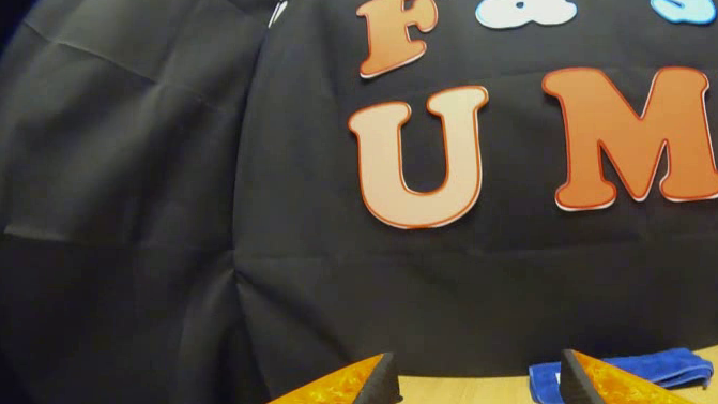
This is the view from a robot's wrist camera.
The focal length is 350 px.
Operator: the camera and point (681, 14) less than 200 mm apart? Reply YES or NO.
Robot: NO
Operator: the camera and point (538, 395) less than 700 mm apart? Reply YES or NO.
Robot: YES
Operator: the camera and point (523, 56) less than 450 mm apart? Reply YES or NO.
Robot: NO
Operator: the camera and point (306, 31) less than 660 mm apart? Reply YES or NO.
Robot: NO
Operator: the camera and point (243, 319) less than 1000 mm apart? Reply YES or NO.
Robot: YES
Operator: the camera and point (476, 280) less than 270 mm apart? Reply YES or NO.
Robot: NO
